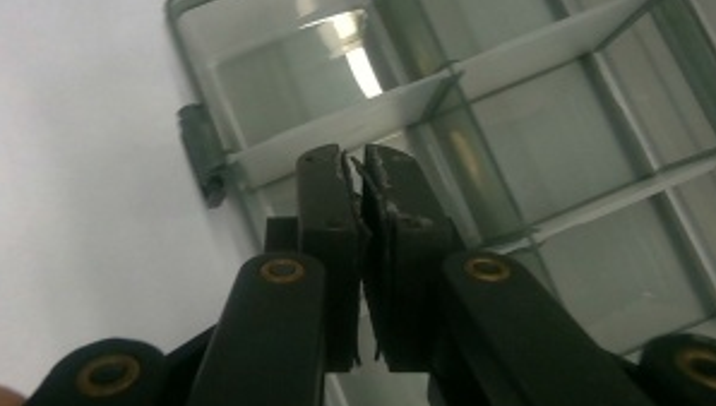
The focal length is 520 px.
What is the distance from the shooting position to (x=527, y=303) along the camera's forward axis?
70 mm

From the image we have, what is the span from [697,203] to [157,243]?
0.179 meters

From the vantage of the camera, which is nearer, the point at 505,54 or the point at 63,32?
the point at 505,54

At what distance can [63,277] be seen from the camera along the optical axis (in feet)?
0.552

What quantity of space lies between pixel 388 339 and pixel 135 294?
116mm

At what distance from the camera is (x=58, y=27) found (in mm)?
180

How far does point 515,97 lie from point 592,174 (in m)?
0.036

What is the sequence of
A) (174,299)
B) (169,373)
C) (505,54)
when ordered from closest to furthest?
1. (169,373)
2. (505,54)
3. (174,299)

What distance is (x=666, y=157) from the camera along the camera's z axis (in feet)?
0.597

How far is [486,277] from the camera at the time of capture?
76 millimetres

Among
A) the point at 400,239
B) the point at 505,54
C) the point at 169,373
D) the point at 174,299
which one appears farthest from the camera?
the point at 174,299

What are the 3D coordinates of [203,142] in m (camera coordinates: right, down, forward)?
(-0.043, -0.017, 0.141)

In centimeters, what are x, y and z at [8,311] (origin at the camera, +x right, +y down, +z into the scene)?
(-11.8, 3.7, 16.6)

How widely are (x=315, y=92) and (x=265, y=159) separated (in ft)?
0.147

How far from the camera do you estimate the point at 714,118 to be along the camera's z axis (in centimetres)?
15.3

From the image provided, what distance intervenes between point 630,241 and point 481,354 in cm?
13.5

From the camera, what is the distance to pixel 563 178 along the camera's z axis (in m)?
0.180

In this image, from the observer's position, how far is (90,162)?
0.174m

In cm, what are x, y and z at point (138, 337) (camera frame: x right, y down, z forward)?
(-7.3, 4.4, 16.7)

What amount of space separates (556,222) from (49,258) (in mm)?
167

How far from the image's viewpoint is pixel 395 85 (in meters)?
0.180

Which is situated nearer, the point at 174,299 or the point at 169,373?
the point at 169,373

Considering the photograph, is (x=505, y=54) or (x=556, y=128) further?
(x=556, y=128)
